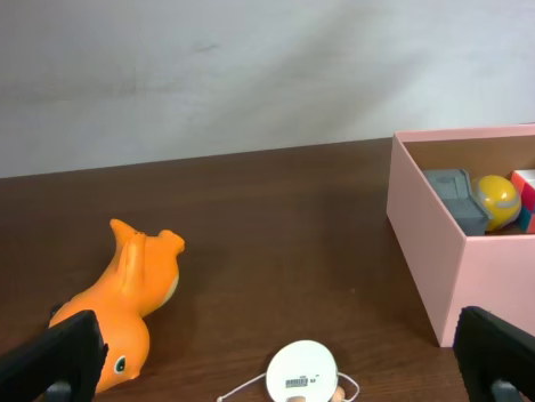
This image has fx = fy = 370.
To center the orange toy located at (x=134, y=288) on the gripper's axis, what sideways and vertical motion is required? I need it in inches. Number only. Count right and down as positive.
-4.4, 4.4
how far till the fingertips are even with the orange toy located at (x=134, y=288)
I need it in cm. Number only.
14.8
